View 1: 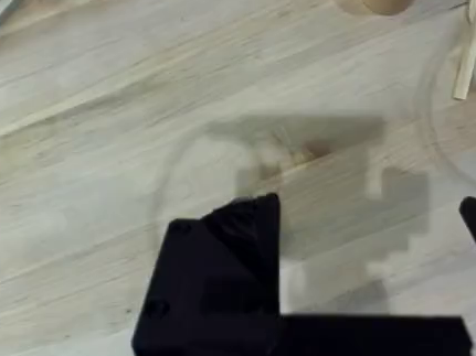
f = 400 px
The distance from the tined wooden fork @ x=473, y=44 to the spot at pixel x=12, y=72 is four hundred fifty-four millimetres.
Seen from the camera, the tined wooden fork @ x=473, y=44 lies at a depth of three hundred seventy-two millimetres.
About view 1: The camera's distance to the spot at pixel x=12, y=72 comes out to four hundred twenty-two millimetres.
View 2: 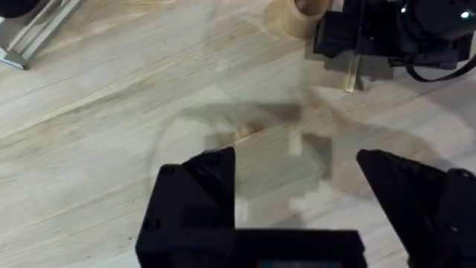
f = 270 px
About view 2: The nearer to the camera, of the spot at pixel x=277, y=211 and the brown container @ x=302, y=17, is the brown container @ x=302, y=17.
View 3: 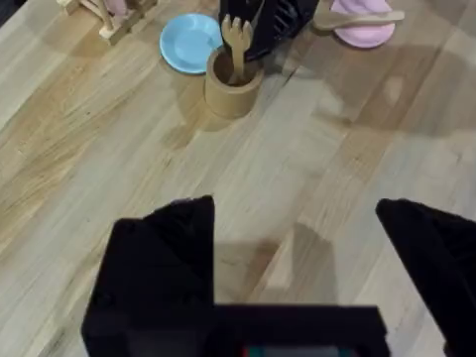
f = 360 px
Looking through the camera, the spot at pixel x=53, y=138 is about three hundred seventy-seven millimetres away.
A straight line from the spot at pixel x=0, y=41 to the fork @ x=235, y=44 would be two hundred ninety-one millimetres long.
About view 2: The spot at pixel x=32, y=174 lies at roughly three hundred ninety-nine millimetres from the camera.
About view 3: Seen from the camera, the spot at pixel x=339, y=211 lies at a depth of three hundred eighty-eight millimetres.
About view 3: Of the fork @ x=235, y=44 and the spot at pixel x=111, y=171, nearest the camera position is the fork @ x=235, y=44.
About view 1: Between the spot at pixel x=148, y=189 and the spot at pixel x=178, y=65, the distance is one hundred twenty-seven millimetres.
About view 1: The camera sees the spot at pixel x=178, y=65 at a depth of four hundred six millimetres.
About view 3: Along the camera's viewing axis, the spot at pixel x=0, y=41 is four hundred two millimetres out.
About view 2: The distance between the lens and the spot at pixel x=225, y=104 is four hundred six millimetres.
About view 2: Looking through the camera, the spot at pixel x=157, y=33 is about four hundred four millimetres away.
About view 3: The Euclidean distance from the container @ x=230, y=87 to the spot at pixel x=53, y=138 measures one hundred ninety-eight millimetres.
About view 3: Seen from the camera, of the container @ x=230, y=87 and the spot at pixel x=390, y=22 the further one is the spot at pixel x=390, y=22.
